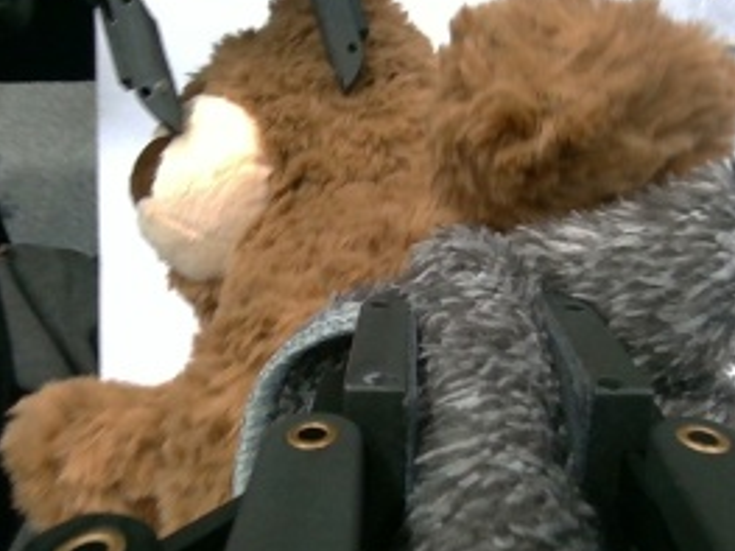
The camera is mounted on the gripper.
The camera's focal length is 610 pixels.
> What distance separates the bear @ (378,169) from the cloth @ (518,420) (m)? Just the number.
0.116
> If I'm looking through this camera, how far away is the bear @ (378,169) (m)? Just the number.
0.179
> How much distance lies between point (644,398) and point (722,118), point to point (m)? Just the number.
0.086
